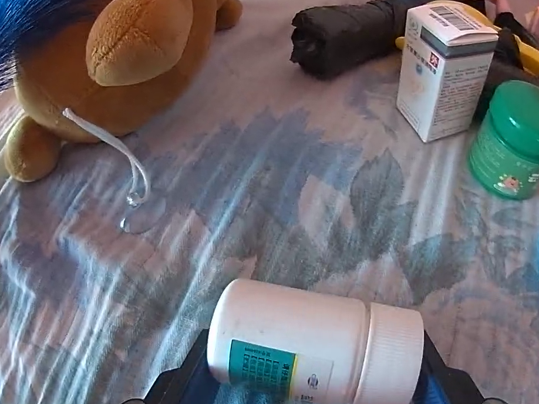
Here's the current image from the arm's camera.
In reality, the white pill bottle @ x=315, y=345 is 3.0 cm wide.
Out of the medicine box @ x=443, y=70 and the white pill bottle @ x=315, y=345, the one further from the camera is the medicine box.
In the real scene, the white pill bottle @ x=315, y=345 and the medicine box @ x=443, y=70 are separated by 11.7 cm, point to point.
